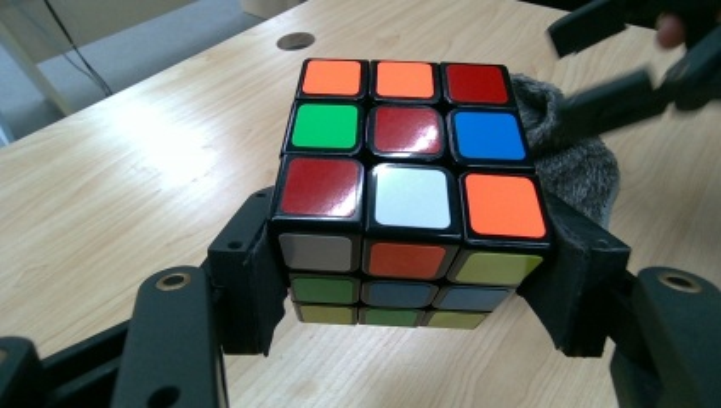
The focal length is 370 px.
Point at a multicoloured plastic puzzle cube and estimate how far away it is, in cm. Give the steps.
Position in the image: (412, 228)
Edge pixels: (277, 189), (542, 198)
Span in the image = √((542 - 277)² + (198 - 189)²) = 265 px
Real span ≈ 5.9 cm
Distance from the camera = focal length × real span / span in the image = 370 × 5.9 / 265 = 8.2 cm
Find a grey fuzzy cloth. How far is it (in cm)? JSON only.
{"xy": [577, 165], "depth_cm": 23.4}
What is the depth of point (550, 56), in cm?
39.5
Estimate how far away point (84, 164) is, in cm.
33.3
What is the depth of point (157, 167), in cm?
32.2
